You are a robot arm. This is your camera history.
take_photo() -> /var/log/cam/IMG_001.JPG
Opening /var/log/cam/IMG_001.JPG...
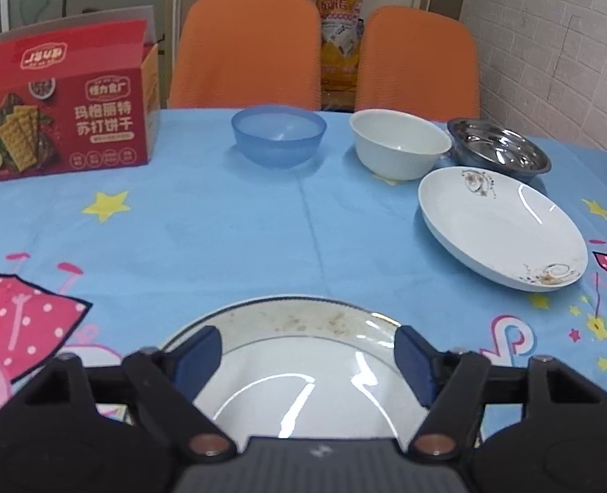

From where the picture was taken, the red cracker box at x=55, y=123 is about 32.5 cm away.
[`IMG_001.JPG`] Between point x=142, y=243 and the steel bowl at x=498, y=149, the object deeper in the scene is the steel bowl at x=498, y=149.
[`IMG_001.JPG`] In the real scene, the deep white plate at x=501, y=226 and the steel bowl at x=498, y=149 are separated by 16.3 cm, point to point.
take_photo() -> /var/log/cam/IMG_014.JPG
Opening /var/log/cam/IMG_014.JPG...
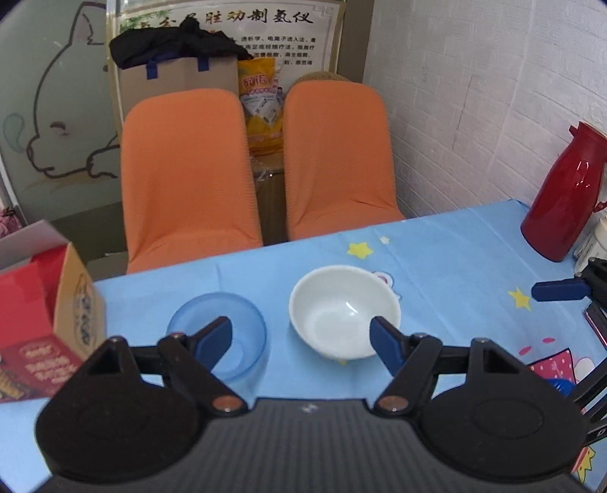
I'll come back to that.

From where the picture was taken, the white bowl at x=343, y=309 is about 33.1 cm away.
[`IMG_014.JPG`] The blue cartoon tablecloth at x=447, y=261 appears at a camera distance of 41.7 cm.
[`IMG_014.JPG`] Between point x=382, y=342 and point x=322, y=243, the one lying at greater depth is point x=322, y=243.
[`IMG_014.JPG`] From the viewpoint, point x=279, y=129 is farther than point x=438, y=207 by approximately 14.8 cm.
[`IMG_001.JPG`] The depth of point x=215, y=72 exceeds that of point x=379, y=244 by 53.3 cm.
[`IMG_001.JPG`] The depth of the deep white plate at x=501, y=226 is 36.1 cm.
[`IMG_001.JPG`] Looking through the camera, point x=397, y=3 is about 122.0 cm away.
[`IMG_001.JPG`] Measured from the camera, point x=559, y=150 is 57.4 cm away.
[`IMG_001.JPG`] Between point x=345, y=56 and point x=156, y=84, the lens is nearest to point x=156, y=84.
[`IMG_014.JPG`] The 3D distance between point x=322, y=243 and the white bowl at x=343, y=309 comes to 12.3 cm.
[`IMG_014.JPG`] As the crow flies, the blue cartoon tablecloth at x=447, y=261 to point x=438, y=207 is 58.0 cm.
